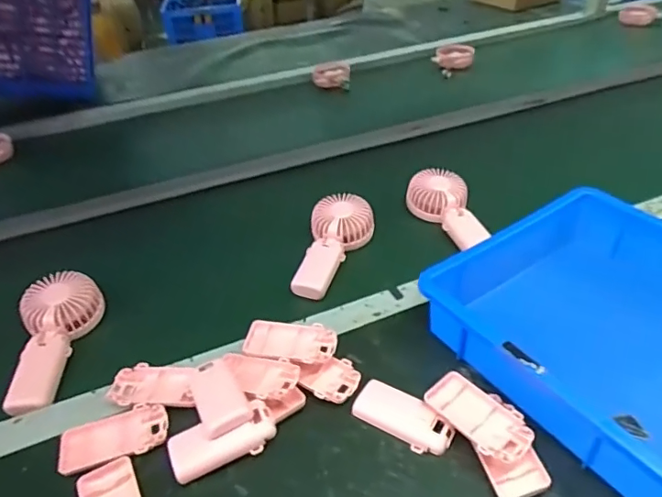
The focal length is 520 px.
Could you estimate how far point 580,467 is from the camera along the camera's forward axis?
0.451m

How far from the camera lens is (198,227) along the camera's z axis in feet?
2.630

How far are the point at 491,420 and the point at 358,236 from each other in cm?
31.5

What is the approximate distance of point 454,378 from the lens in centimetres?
50.3

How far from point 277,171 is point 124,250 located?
29.0 cm

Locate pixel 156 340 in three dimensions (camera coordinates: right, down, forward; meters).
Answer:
(-0.259, 0.137, 0.769)

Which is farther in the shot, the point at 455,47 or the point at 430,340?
the point at 455,47

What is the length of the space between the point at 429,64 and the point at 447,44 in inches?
3.76

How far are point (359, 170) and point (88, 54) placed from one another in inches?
25.69

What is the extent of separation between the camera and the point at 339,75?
1.173 metres

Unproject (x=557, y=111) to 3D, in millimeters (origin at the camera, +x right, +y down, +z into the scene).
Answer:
(456, -276, 1042)

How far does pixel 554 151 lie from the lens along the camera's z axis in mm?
1062

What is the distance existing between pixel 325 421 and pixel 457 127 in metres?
0.696

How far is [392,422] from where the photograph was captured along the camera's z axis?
1.604 ft

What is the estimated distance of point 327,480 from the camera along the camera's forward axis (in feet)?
1.489

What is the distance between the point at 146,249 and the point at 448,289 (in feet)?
1.390

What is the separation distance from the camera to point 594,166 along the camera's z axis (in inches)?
41.94

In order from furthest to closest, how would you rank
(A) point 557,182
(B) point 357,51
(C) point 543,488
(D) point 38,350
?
(B) point 357,51
(A) point 557,182
(D) point 38,350
(C) point 543,488

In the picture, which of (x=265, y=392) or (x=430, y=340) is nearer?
(x=265, y=392)

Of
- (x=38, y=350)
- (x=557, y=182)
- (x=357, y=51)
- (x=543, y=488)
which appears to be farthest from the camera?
(x=357, y=51)

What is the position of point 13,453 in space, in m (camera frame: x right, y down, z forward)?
(-0.295, 0.191, 0.482)

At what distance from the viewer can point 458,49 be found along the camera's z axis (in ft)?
4.041
